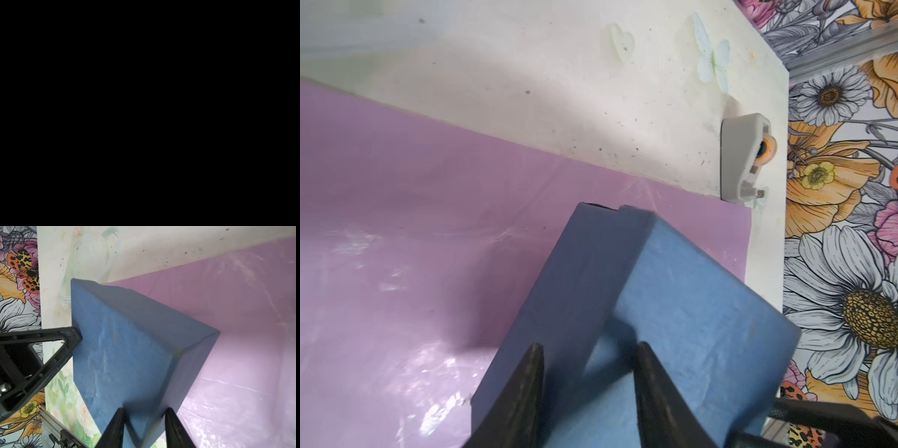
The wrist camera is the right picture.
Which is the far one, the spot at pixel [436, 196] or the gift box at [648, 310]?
spot at pixel [436, 196]
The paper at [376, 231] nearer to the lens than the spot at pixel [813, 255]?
Yep.
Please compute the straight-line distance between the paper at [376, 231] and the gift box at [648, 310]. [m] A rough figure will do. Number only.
0.15
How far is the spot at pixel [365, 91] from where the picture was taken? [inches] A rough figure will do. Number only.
5
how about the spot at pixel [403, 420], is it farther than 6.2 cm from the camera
Yep.
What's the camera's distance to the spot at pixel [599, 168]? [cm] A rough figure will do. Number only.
24
